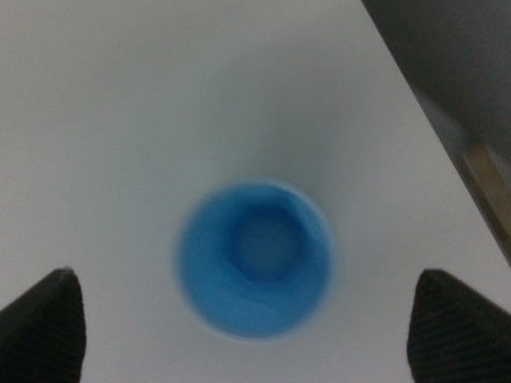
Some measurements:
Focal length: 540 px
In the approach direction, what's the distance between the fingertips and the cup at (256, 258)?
16.5 cm.
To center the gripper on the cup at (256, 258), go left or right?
Right.
